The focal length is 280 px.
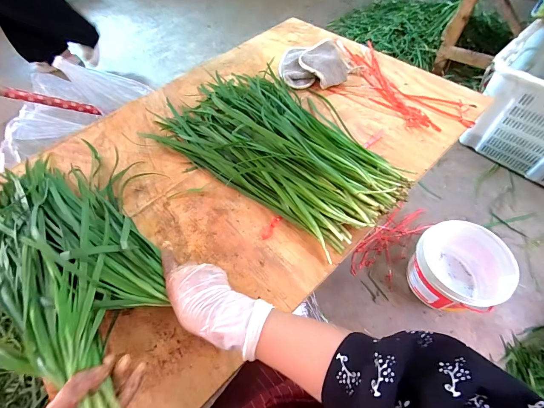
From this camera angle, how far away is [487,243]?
0.830m

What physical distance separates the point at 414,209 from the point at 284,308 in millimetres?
865

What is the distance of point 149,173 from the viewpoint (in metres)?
0.547

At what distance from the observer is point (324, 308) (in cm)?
89.6

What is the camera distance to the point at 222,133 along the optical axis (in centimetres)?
54.1

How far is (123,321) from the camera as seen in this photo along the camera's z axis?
0.401 meters

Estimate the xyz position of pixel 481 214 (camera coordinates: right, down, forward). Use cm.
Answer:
(78.8, 3.8, 105.4)

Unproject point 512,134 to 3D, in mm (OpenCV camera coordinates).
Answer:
(901, -261, 1049)

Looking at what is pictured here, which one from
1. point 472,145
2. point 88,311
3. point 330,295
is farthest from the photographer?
point 472,145

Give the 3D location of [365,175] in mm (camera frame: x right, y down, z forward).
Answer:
(142, -43, 426)

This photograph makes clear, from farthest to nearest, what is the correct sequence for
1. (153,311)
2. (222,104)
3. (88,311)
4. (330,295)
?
(330,295) > (222,104) > (153,311) > (88,311)

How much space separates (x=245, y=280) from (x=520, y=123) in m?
1.174

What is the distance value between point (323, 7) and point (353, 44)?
1.781 meters

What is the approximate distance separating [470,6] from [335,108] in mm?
1223

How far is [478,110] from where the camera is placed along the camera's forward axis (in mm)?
586

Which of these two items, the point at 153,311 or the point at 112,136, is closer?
the point at 153,311

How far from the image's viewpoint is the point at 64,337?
0.989 feet

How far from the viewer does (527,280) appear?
0.894 m

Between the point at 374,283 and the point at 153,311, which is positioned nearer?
the point at 153,311

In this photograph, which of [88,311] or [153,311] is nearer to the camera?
[88,311]

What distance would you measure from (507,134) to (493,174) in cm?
16.3

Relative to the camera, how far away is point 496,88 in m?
0.984

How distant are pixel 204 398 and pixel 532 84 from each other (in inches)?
49.17
